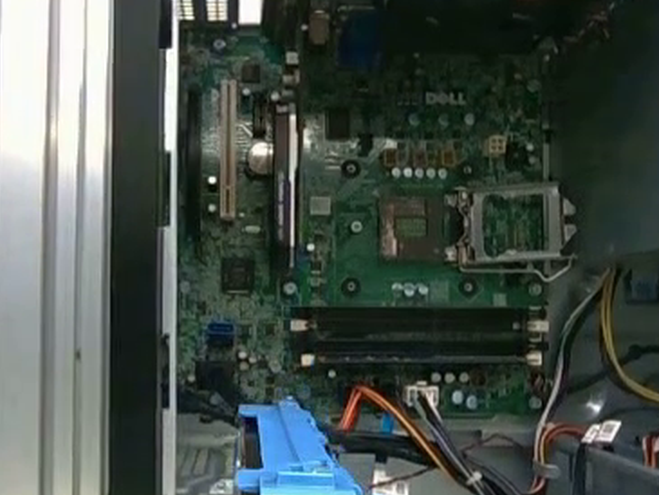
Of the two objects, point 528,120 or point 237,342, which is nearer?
point 237,342

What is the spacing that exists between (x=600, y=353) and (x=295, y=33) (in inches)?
11.09

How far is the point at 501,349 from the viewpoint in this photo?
18.00 inches

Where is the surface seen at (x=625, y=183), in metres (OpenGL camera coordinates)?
(0.155, 0.033, -0.401)

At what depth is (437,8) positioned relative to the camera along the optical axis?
369 mm

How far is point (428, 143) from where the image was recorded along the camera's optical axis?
1.553 feet

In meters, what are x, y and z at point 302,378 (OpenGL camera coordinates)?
(-0.017, -0.082, -0.443)

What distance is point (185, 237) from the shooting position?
444 mm

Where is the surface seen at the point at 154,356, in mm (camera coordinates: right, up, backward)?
(-72, -45, -286)

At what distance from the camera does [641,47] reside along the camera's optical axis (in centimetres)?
39.0

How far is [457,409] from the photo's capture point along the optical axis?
0.456m

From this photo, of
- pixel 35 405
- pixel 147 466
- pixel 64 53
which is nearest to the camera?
pixel 147 466

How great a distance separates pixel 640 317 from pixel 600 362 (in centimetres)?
4.2

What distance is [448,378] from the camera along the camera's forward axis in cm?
44.8

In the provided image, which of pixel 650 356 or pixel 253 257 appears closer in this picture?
pixel 253 257

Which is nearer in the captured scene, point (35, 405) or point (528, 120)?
point (35, 405)

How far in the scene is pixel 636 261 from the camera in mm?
433

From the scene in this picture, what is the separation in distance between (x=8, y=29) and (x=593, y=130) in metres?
0.374

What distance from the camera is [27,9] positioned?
469mm

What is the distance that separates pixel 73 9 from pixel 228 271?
206 mm

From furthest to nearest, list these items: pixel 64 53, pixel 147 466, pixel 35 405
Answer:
pixel 64 53 > pixel 35 405 > pixel 147 466

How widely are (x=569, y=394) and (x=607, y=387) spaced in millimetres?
24

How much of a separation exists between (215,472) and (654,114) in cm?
28.0
